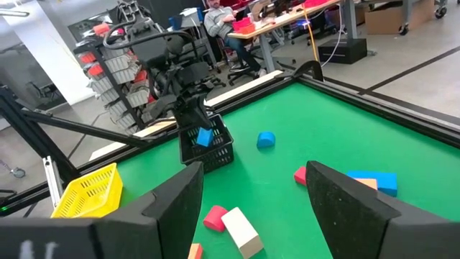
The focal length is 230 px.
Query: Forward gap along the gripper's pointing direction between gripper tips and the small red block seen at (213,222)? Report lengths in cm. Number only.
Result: 17.7
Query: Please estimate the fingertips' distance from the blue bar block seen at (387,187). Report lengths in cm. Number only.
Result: 26.5
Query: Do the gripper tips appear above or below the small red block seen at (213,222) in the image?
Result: above
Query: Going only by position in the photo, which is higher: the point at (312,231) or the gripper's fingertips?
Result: the gripper's fingertips
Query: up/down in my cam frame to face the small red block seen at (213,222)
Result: down
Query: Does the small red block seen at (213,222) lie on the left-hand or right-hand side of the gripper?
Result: left
